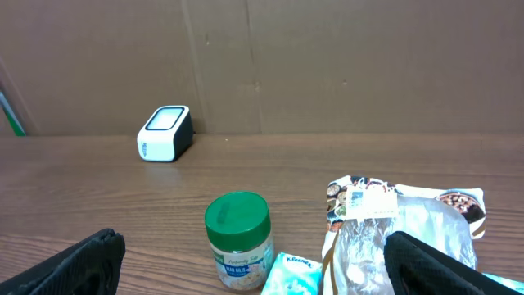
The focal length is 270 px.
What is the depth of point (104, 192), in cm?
49.0
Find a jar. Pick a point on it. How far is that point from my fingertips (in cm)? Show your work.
Where the fingertips would meet: at (259, 244), depth ≈ 9.5 cm
Jar: at (237, 221), depth ≈ 25.7 cm
Forward = object depth - fingertip depth = 25.7 - 9.5 = 16.2 cm
Right of the fingertips ≈ -2.1 cm
Down from the fingertips ≈ 3.8 cm
Straight-line distance = √(forward² + right² + down²) = √(16.2² + (-2.1)² + 3.8²) = 16.8 cm
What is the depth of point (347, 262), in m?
0.244
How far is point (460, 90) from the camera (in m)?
0.518
